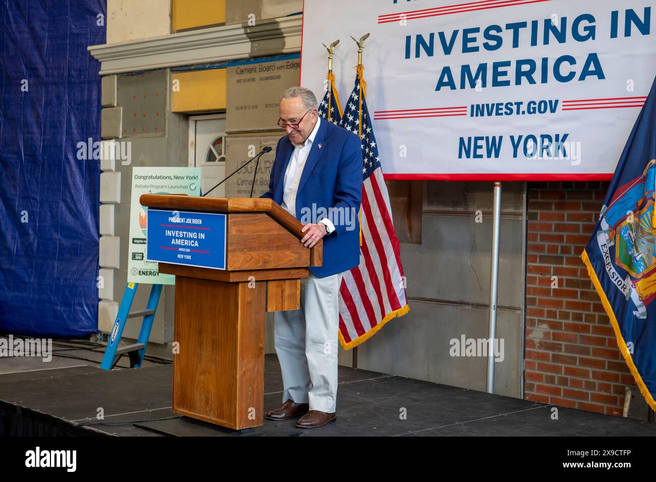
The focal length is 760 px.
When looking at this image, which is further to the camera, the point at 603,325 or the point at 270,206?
the point at 603,325

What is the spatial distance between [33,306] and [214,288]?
16.7 feet

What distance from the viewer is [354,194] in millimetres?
3350

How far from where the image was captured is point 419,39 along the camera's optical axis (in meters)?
4.52

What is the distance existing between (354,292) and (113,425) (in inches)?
73.2

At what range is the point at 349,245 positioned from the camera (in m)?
3.45

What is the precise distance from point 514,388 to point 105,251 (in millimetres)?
4356

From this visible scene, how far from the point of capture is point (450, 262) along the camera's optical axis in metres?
4.78

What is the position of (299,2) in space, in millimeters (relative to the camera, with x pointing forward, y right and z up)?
(5648, -209, 1777)

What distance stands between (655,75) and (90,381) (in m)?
3.45

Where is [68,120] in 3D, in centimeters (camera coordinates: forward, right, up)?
(743, -254, 118)

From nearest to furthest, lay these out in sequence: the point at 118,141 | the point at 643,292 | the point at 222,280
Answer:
the point at 222,280 < the point at 643,292 < the point at 118,141

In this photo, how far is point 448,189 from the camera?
4.76m

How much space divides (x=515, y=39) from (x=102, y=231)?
462 cm

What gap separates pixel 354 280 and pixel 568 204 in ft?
4.51

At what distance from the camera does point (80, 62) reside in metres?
7.42

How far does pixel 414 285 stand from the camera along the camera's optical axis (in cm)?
496

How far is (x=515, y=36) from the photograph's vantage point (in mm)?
4090

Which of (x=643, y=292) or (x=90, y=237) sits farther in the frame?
(x=90, y=237)

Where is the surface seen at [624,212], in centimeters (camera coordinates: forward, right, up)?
(369, 145, 14)

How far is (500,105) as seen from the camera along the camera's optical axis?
13.6 ft

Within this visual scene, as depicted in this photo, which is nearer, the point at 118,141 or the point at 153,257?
the point at 153,257

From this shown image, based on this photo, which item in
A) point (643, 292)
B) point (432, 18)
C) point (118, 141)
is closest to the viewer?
point (643, 292)
